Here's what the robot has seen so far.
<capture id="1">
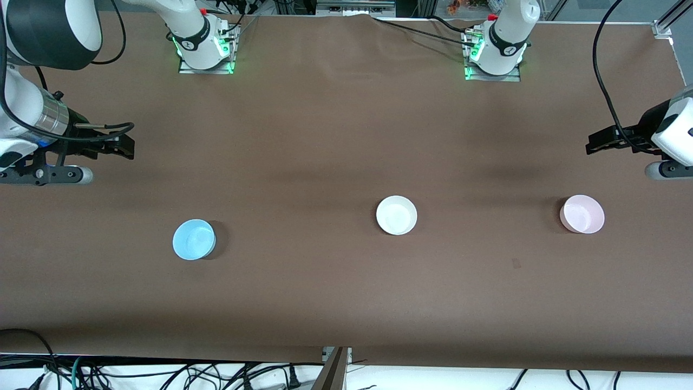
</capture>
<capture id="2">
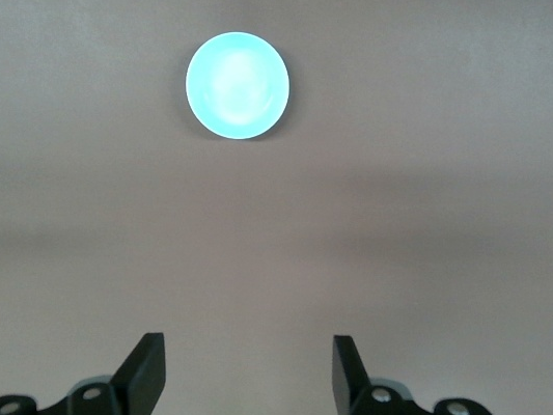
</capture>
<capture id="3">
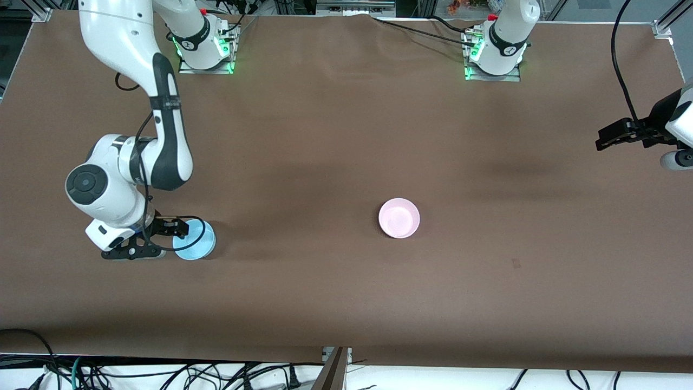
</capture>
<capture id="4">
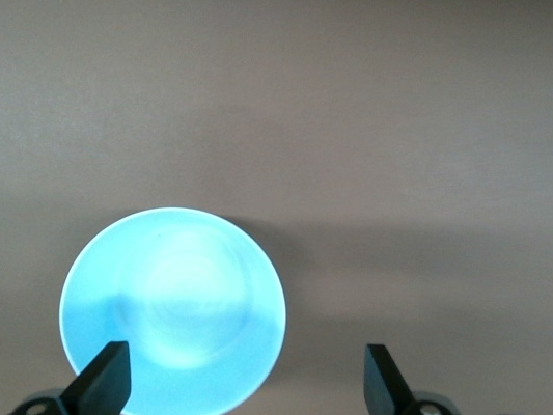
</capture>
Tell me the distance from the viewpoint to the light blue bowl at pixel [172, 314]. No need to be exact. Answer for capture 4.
Its depth is about 0.26 meters.
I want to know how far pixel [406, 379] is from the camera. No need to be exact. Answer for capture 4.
Around 0.28 meters.
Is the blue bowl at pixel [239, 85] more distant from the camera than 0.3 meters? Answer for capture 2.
Yes
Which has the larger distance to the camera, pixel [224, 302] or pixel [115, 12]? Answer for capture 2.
Pixel [224, 302] lies farther out.
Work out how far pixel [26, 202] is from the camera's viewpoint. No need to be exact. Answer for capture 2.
0.54 meters, roughly.
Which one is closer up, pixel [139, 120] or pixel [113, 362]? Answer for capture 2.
Pixel [139, 120] is closer to the camera.
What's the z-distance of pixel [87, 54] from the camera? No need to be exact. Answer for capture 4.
0.25 meters from the camera.
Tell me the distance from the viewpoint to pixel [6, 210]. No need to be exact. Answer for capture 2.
I'd say 0.54 meters.
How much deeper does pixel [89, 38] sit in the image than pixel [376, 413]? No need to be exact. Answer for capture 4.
By about 0.12 meters.
